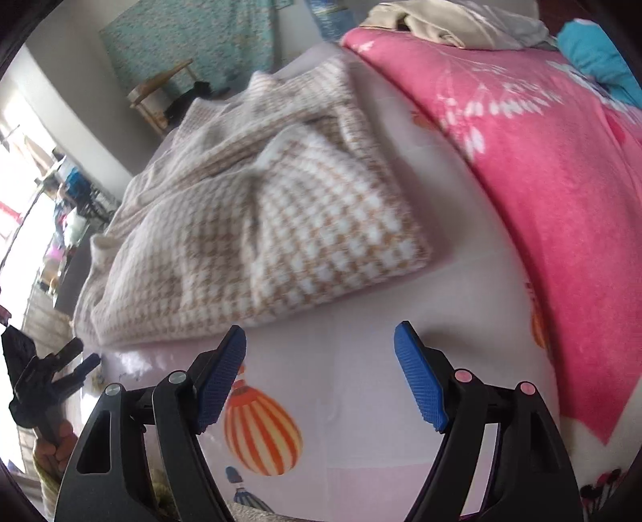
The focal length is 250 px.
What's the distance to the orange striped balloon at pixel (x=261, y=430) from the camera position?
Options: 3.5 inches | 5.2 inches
5.2 inches
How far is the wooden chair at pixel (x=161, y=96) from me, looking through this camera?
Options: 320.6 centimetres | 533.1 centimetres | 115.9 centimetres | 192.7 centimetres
115.9 centimetres
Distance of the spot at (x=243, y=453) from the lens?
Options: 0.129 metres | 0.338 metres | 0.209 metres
0.129 metres
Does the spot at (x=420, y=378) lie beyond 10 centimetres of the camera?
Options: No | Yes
No
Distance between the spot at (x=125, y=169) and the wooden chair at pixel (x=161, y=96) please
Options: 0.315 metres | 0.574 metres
0.574 metres
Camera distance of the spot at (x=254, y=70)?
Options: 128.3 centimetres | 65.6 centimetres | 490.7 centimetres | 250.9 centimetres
128.3 centimetres
